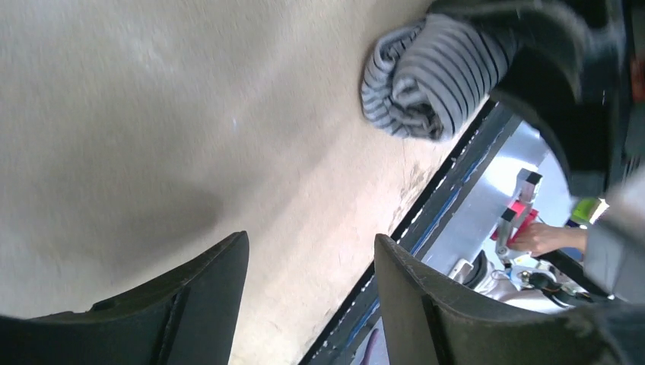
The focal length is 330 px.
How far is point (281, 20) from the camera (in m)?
0.127
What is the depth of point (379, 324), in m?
0.448
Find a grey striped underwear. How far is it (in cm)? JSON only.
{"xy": [437, 65], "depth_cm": 15.7}
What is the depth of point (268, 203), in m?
0.175
